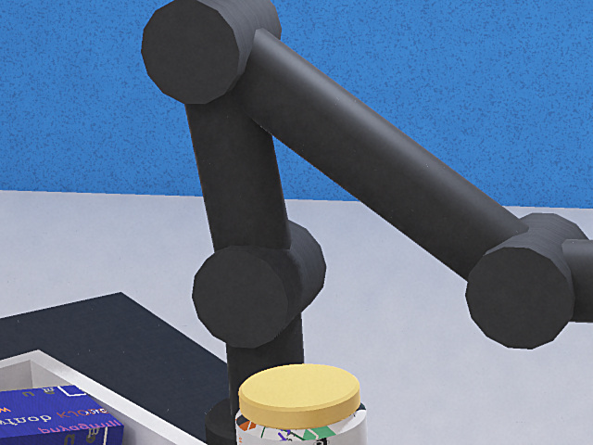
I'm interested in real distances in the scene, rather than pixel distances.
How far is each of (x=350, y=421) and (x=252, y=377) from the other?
7.4 cm

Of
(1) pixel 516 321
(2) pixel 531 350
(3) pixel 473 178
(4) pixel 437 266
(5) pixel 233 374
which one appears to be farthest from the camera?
(3) pixel 473 178

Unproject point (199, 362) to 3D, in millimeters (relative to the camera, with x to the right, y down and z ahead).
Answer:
(-85, 122, 1624)

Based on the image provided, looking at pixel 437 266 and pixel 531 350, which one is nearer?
pixel 531 350

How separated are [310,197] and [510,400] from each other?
4.542ft

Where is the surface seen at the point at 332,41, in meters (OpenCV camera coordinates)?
(0.085, -0.431, 4.419)

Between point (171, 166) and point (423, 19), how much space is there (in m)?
0.76

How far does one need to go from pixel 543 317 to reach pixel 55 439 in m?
0.35

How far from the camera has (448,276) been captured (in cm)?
393.6

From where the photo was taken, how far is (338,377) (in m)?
1.18

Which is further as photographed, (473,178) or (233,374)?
(473,178)

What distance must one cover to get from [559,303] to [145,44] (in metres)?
0.34

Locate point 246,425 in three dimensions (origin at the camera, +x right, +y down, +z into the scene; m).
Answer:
(-0.031, 0.127, 1.156)

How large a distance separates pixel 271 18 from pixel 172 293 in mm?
2616

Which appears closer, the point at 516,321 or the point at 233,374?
the point at 516,321

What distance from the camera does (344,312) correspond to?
3.76 metres

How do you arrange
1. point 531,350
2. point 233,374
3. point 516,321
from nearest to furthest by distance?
point 516,321, point 233,374, point 531,350

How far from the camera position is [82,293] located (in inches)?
156.48

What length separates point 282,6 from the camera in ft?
14.54

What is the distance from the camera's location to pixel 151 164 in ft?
15.29

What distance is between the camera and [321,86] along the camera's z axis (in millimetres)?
1316

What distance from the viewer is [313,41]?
443.3cm

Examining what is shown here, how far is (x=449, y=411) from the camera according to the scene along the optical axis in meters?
3.24
